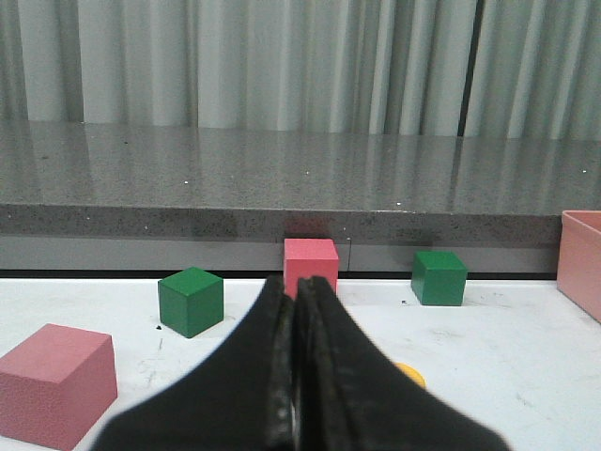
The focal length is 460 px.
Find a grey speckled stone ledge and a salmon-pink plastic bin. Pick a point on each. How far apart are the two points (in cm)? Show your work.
Grey speckled stone ledge: pixel (387, 196), depth ≈ 63.9 cm
Salmon-pink plastic bin: pixel (578, 272), depth ≈ 54.8 cm
Difference in the image plane ≈ 22.7 cm
Depth difference = 63.9 - 54.8 = 9.1 cm
Straight-line distance = √(difference in the image plane² + depth difference²) = √(22.7² + 9.1²) = 24.5 cm
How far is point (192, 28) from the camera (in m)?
1.121
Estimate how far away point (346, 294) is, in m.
0.562
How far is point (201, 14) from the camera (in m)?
1.084
